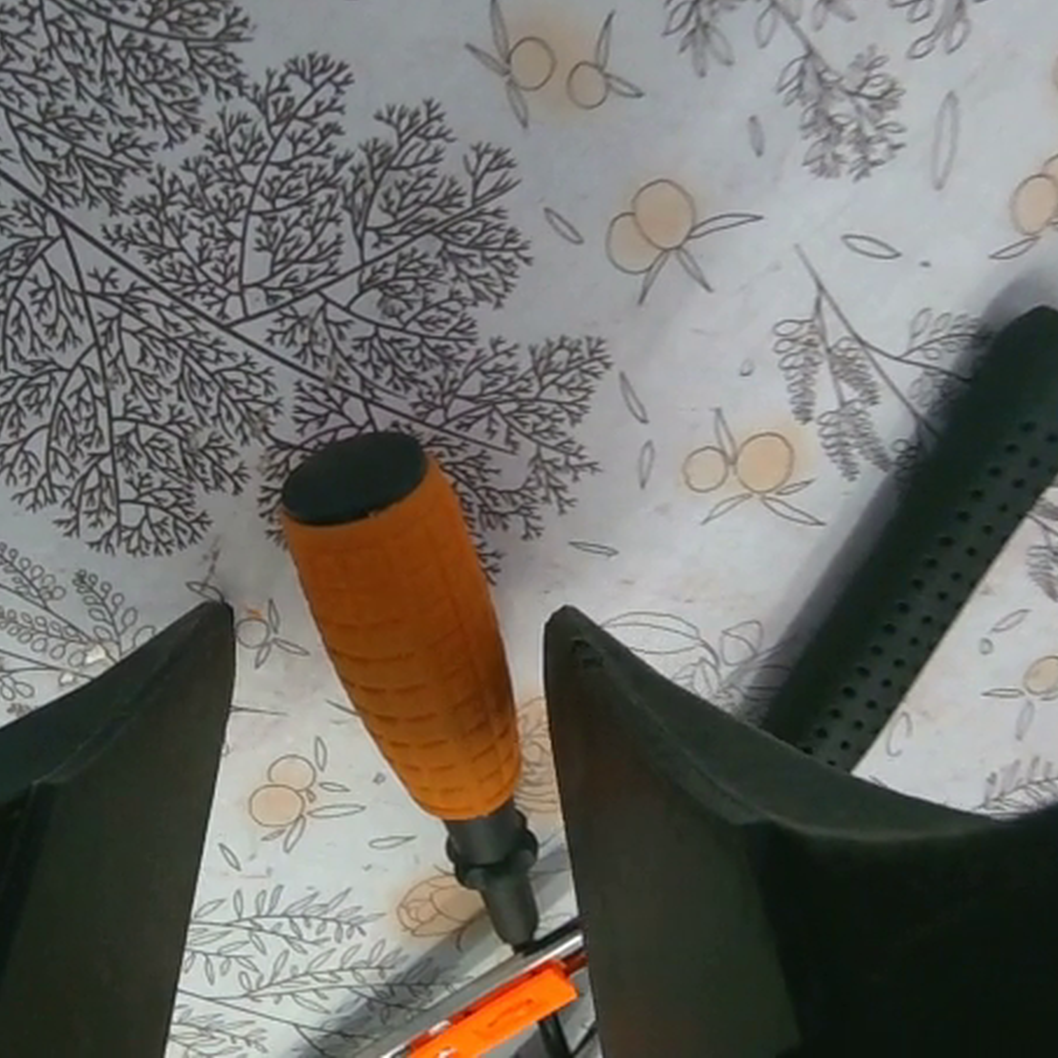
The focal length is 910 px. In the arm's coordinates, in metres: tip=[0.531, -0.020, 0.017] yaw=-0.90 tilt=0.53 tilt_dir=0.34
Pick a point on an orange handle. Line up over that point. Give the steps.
Orange handle: at (393, 580)
Where the gripper would land: (384, 623)
Error right in the image ≈ -0.002 m
Error up in the image ≈ 0.018 m
Image right, in the arm's axes = (cos(yaw), sin(yaw)) = (cos(-0.90), sin(-0.90)) = (0.622, -0.783)
Image up, in the arm's axes = (-sin(yaw), cos(yaw)) = (0.783, 0.622)
Move = error right × image right + error up × image up = -0.002 × (0.622, -0.783) + 0.018 × (0.783, 0.622) = (0.013, 0.013) m
Target = tip + move = (0.531, -0.020) + (0.013, 0.013) = (0.544, -0.007) m
Length of the move = √(0.013² + 0.013²) = 0.018 m
Lined up before moving (within 0.02 m)? 0.018 < 0.02, so yes
